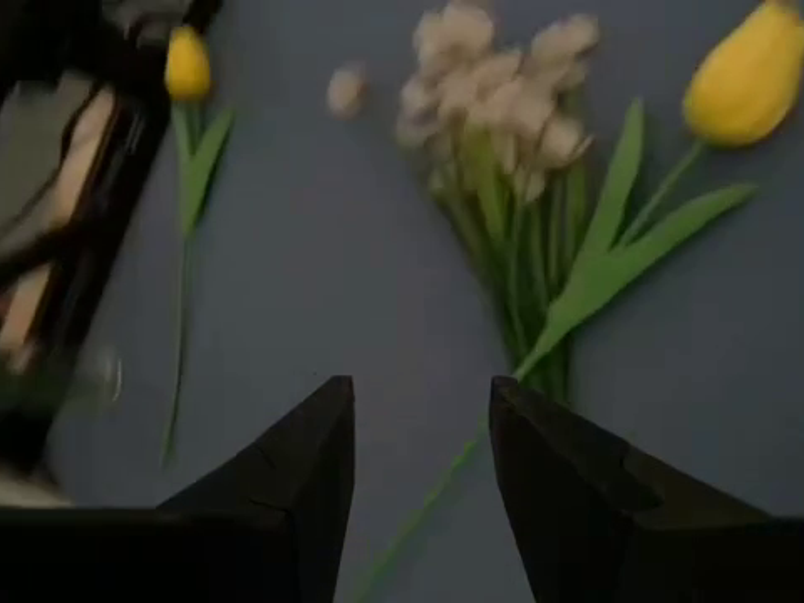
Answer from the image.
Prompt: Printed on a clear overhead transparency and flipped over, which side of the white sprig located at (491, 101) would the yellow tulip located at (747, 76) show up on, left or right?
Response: left

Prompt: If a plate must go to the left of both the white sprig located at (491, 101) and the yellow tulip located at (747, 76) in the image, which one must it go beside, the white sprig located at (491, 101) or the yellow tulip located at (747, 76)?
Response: the white sprig

